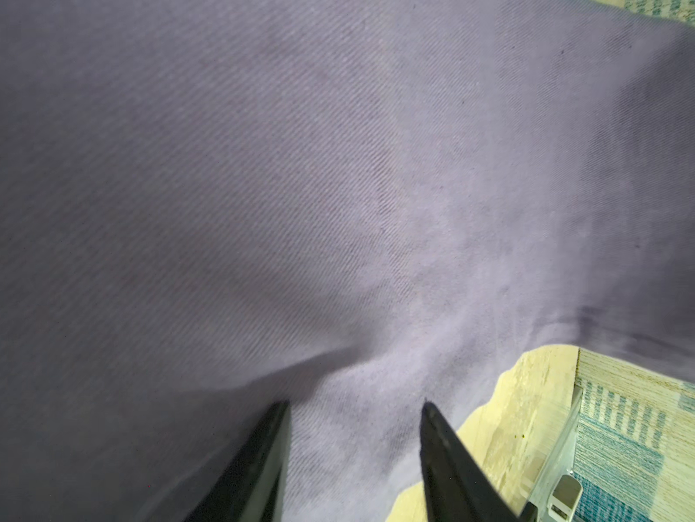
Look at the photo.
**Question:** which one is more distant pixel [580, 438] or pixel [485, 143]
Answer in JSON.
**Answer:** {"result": "pixel [580, 438]"}

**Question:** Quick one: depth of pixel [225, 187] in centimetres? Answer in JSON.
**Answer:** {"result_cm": 7.1}

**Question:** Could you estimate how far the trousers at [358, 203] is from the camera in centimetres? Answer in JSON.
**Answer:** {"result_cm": 8.8}

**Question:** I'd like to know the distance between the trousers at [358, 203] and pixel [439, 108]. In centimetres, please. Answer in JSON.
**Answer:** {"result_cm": 4.4}

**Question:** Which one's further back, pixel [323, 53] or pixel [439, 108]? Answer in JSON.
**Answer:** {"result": "pixel [439, 108]"}

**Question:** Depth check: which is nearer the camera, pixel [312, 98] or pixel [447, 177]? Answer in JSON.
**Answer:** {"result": "pixel [312, 98]"}

